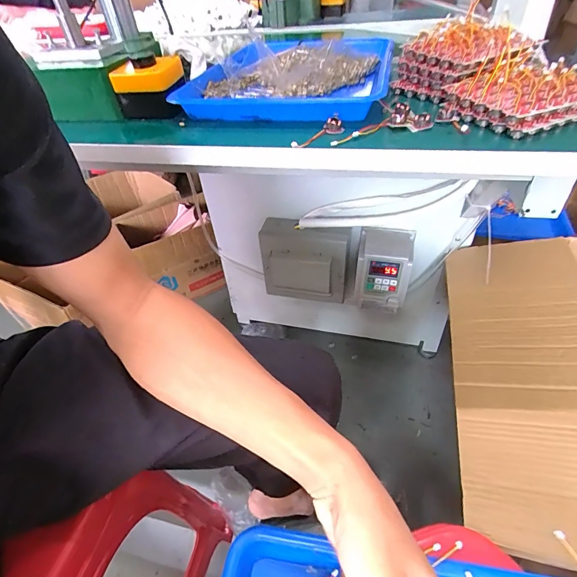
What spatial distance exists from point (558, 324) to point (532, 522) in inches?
11.64

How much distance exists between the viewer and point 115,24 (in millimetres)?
549

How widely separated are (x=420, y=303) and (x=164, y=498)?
2.274ft

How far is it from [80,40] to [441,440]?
3.346ft

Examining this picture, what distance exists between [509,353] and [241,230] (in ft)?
2.040

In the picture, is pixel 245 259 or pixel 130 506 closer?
pixel 130 506

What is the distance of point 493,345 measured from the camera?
0.539 meters

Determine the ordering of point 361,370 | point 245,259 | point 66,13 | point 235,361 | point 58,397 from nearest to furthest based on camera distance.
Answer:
point 235,361 → point 58,397 → point 66,13 → point 245,259 → point 361,370

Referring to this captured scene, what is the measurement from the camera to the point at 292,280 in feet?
2.651

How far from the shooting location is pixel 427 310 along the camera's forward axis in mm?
901

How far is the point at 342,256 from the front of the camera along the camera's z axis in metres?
0.731

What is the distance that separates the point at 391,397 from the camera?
951 mm

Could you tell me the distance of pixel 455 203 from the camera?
66.7cm

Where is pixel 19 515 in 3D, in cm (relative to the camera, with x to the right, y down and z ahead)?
(-23.4, 19.7, 30.4)

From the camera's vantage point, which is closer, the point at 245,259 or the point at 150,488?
the point at 150,488

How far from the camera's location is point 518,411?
0.450m

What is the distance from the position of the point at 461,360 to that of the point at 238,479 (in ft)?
1.869

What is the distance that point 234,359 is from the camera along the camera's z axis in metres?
0.288

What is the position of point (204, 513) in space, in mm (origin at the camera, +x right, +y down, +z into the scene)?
(-157, 419, 652)

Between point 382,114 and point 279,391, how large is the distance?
322 mm

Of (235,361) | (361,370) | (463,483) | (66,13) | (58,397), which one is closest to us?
(235,361)

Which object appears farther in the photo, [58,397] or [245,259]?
[245,259]

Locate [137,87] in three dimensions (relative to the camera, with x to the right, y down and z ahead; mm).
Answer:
(-180, -239, 417)
